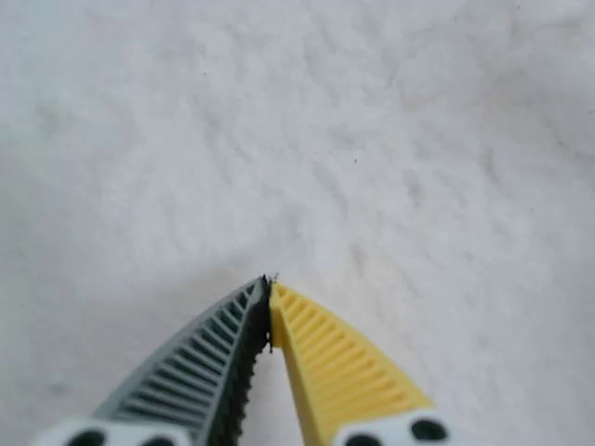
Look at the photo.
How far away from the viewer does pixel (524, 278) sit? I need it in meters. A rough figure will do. About 0.15 meters.
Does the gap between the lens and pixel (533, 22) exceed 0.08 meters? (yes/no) Yes.
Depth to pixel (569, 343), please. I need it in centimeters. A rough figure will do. About 14 centimeters.
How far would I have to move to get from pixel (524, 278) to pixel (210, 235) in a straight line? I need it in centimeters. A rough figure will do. About 12 centimeters.
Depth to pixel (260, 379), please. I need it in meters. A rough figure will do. About 0.15 meters.
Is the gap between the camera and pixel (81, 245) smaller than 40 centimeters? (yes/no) Yes.
